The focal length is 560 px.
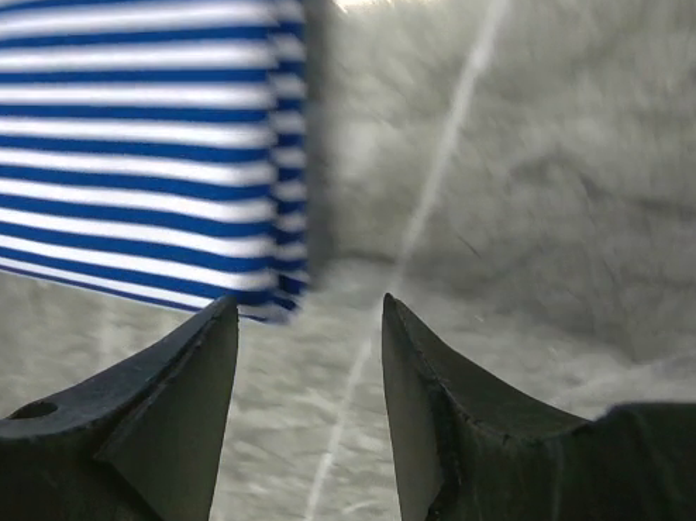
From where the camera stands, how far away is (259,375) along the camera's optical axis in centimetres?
20.2

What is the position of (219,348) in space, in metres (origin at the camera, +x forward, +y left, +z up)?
(0.125, 0.029, -0.020)

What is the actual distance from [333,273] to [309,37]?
70mm

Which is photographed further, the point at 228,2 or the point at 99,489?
the point at 228,2

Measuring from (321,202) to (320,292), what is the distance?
0.100 ft

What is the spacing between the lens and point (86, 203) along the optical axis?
0.17 m

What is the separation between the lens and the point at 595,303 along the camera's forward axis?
147mm

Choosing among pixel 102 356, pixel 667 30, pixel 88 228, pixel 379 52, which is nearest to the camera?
pixel 667 30

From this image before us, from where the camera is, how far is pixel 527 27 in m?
0.13

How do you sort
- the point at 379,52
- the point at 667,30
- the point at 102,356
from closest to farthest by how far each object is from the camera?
the point at 667,30, the point at 379,52, the point at 102,356

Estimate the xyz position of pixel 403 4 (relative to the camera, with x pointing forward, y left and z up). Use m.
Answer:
(0.135, -0.014, 0.063)

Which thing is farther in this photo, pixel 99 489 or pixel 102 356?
pixel 102 356

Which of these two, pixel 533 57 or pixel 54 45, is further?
pixel 54 45

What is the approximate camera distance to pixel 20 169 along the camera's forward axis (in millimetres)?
173

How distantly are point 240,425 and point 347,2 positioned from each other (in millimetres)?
158

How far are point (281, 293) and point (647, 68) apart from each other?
0.356 ft

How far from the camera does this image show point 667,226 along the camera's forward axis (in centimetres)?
13.3

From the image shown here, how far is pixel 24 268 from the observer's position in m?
0.19

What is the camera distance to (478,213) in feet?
0.49

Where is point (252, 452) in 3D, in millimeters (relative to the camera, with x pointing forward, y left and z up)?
(221, 38, -77)

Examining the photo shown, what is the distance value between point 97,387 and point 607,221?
4.70 inches

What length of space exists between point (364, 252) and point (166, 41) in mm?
79

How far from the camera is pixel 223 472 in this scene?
0.765 feet
